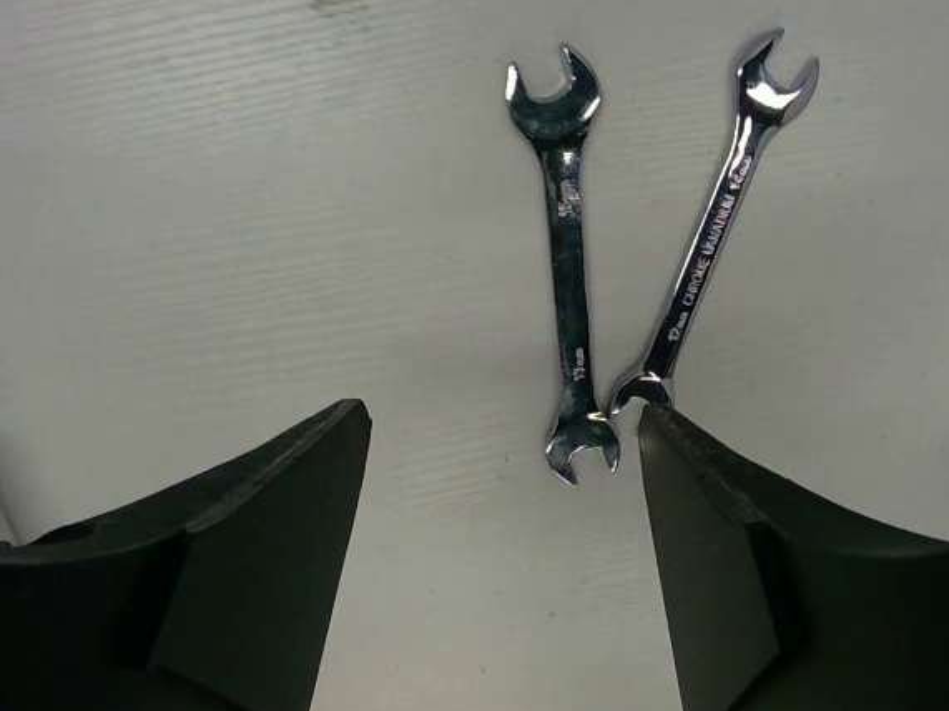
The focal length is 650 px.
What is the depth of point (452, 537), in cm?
25.7
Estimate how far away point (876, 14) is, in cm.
21.6
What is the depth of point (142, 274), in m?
0.219
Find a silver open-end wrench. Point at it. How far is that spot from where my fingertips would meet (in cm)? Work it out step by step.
Where the fingertips would meet: pixel (501, 416), depth ≈ 14.9 cm
Silver open-end wrench: pixel (770, 107), depth ≈ 22.0 cm
Ahead = object depth − fingertip depth = 22.0 − 14.9 = 7.1 cm
Right of the fingertips ≈ 8.9 cm
Down from the fingertips ≈ -9.7 cm
Distance = √(ahead² + right² + down²) = √(7.1² + 8.9² + (-9.7)²) = 15.0 cm
